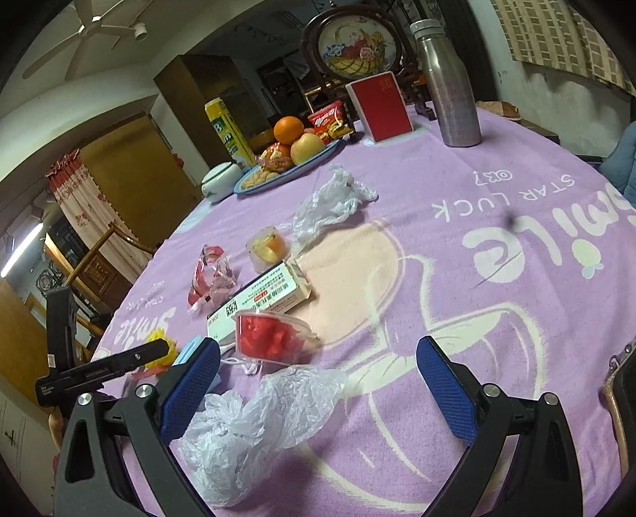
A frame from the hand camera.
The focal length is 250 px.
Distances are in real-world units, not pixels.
[INFO] d(the spot at [275, 274], the spot at [177, 164]): 280 cm.
[INFO] d(the spot at [372, 297], the spot at [327, 185]): 15 cm.
[INFO] d(the spot at [289, 193], the spot at [227, 381]): 35 cm.
